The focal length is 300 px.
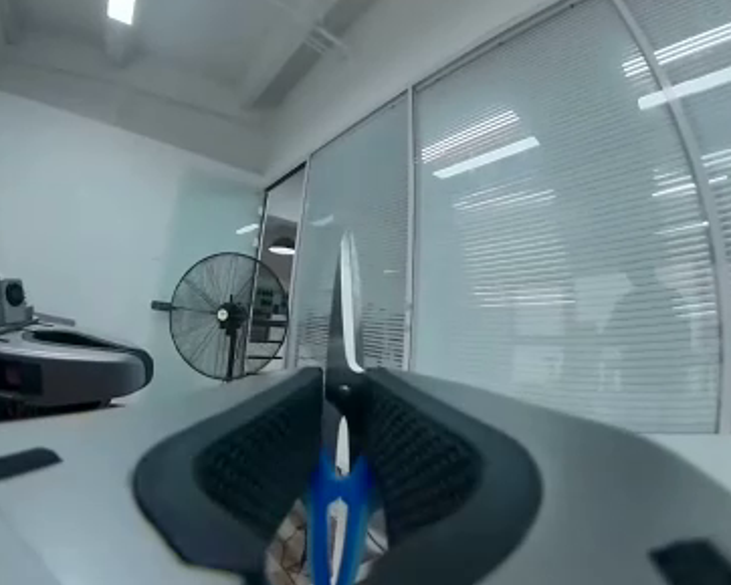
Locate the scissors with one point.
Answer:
[336,521]

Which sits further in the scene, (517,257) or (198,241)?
(198,241)

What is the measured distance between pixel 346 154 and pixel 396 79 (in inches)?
21.40

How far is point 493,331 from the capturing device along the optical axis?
1.028 metres

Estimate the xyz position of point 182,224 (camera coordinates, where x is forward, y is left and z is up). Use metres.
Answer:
(2.274, 1.555, 0.521)

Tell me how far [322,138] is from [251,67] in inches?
50.08

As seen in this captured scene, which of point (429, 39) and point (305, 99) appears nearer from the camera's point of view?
point (429, 39)

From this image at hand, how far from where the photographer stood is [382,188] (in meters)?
1.471

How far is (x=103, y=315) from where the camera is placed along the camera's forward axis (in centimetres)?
191.8

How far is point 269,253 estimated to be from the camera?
2712 mm

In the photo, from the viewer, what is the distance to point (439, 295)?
1.205 m

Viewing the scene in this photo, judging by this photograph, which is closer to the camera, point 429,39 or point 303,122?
point 429,39

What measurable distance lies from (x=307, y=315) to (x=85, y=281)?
1.776 metres

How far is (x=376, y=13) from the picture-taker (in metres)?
1.560

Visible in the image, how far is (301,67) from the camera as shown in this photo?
2.258 metres

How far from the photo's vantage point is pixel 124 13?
0.981 metres

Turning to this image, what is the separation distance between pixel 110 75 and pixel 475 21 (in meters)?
2.989

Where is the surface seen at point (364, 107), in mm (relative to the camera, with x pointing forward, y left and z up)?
(1589, -6, 1094)
